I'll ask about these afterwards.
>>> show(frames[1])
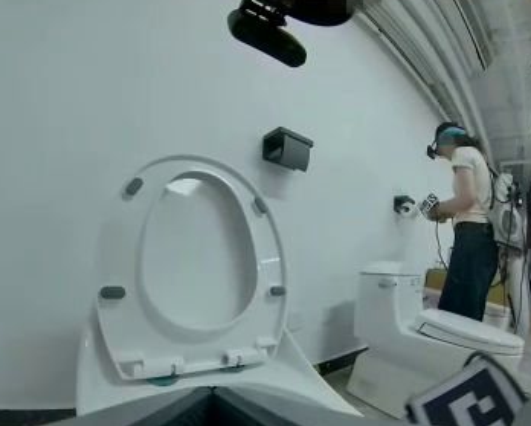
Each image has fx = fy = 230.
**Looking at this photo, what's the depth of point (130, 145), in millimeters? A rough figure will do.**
637

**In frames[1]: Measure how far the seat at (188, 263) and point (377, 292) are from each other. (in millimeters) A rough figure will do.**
821

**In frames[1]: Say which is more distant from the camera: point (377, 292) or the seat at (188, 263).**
point (377, 292)

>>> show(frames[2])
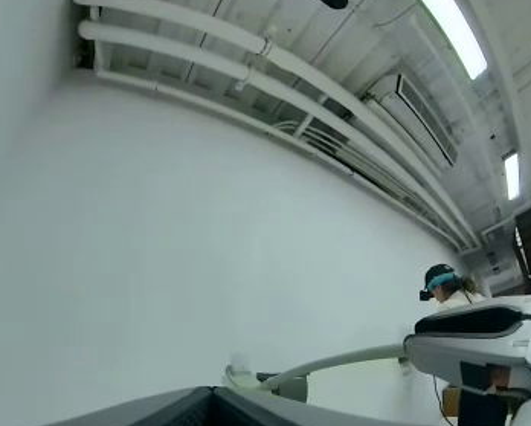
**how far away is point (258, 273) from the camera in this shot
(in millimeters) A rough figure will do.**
949

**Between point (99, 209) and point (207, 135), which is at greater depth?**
point (207, 135)

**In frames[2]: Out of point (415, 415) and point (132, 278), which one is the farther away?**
point (415, 415)

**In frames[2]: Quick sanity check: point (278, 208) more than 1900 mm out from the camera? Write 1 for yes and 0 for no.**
0

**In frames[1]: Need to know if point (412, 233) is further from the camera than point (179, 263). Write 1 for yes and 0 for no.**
1

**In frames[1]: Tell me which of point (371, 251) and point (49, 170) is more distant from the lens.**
point (371, 251)

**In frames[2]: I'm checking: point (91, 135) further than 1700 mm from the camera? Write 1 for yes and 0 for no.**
0

